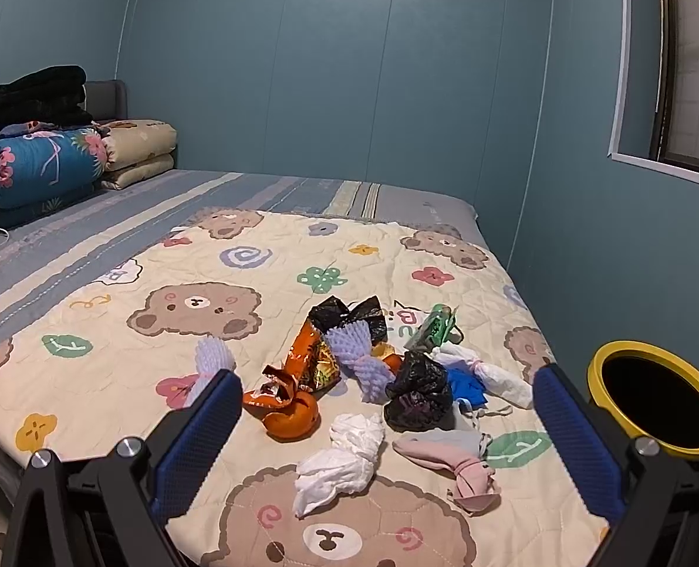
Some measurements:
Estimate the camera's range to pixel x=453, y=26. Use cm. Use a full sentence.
From the lens, pixel x=453, y=26 is about 146.2 cm away.
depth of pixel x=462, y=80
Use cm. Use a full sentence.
The depth of pixel x=462, y=80 is 158.1 cm.
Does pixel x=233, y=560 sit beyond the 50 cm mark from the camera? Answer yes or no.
no
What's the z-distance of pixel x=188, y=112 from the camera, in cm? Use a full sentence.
The depth of pixel x=188, y=112 is 189.3 cm.
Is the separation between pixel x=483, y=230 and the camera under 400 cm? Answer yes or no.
yes
